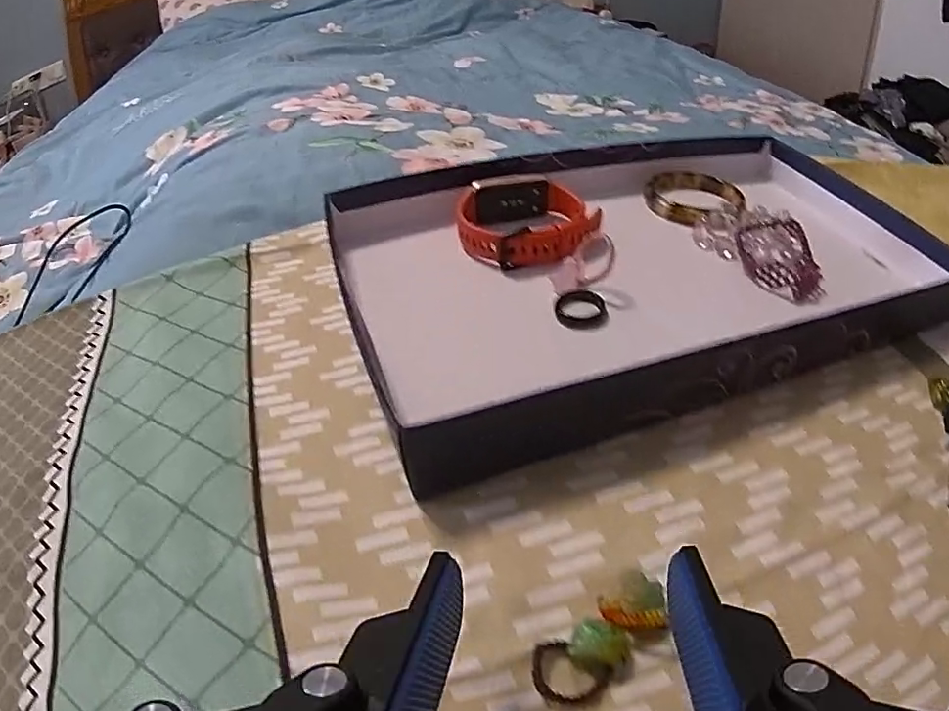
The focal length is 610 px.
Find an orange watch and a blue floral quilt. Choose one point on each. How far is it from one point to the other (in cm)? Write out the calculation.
Orange watch: at (494, 203), depth ≈ 30.4 cm
Blue floral quilt: at (254, 111), depth ≈ 63.6 cm
Offset in the image plane ≈ 45.9 cm
Depth offset = 63.6 - 30.4 = 33.2 cm
Distance = sqrt(offset in the image plane^2 + depth offset^2) = sqrt(45.9^2 + 33.2^2) = 56.6 cm
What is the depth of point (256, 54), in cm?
98.7
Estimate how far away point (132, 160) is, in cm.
65.2
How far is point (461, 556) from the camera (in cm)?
17.1
